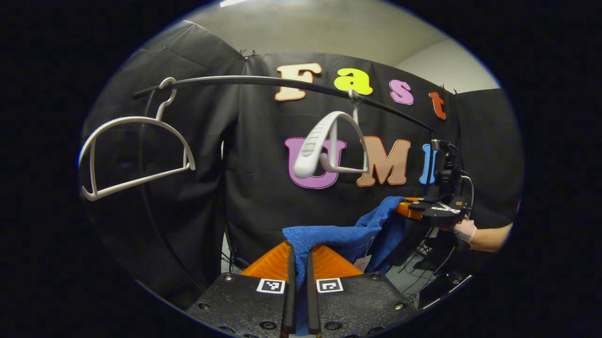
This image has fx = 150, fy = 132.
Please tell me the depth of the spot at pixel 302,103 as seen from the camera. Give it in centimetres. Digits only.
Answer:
70.4
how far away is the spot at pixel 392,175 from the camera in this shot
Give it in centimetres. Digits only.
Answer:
72.8
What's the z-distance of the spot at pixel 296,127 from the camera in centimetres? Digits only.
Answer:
72.4
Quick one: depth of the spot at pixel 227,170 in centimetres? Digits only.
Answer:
76.4
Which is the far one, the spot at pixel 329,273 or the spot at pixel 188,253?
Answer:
spot at pixel 188,253
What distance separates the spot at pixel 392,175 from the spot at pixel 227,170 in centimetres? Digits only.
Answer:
91.6
